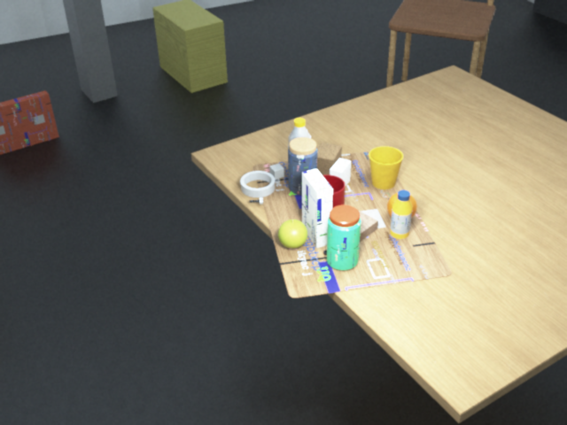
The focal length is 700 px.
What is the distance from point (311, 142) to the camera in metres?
1.84

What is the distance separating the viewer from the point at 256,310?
239.7 centimetres

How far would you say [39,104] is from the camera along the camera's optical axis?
3201mm

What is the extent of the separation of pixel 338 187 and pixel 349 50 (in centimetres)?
243.3

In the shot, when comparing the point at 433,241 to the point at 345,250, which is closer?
the point at 345,250

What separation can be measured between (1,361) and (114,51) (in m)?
2.37

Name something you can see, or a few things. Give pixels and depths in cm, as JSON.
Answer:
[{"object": "bottle", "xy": [401, 215], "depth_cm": 169.1}, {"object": "box", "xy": [316, 206], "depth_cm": 163.8}]

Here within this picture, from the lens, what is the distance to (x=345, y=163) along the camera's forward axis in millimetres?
1892

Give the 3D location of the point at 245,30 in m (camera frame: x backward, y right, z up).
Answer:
(-4.348, -0.234, 1.130)

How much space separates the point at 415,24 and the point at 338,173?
160.5cm

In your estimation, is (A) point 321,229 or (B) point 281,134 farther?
(B) point 281,134

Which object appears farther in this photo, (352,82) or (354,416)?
(352,82)

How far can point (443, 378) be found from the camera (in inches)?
54.58

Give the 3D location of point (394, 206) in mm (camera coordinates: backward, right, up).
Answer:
(-1694, 269, 14)

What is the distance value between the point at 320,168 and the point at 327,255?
348 millimetres

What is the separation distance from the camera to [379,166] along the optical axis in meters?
1.85

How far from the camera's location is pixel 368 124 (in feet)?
7.19

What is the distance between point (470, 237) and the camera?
173.6cm
